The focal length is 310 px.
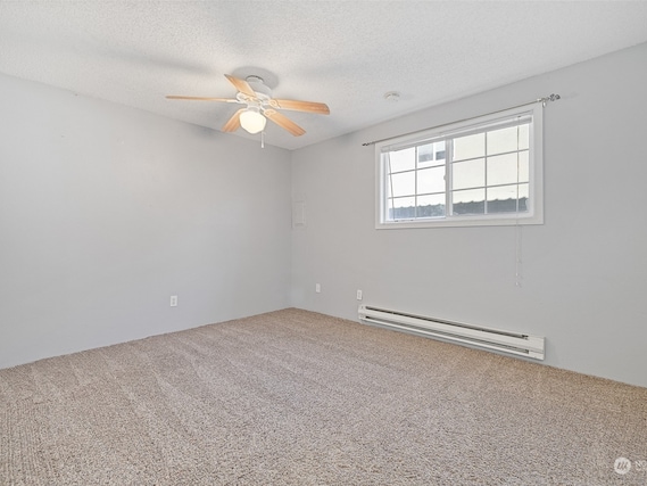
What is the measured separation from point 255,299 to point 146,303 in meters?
1.33

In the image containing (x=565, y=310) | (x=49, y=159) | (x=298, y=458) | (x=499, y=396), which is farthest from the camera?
(x=49, y=159)

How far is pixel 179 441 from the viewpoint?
5.21 feet

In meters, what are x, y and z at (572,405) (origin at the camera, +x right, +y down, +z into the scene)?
(1.54, 1.01, 1.85)

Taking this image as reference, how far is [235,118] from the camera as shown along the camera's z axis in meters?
2.74

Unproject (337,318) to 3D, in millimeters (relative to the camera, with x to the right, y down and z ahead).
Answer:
(189, 984, 4027)

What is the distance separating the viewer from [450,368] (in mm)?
2432

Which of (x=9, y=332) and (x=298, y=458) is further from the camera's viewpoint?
(x=9, y=332)

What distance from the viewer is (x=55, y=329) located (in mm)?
2799

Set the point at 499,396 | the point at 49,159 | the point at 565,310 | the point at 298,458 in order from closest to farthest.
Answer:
the point at 298,458
the point at 499,396
the point at 565,310
the point at 49,159

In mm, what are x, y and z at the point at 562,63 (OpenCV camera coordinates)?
(1843, -1383, 2302)

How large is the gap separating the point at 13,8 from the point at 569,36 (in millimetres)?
3459

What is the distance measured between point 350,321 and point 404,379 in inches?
64.0

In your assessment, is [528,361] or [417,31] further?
[528,361]

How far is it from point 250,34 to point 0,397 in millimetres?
2858

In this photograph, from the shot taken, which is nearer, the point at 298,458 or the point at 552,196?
the point at 298,458

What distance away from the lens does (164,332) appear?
344 centimetres

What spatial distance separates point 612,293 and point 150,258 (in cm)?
413

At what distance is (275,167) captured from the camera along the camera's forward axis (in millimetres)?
4486

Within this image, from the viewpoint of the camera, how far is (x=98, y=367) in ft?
8.37

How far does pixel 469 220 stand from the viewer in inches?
113

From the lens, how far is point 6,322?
258 cm

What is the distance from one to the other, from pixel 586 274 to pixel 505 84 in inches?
67.5
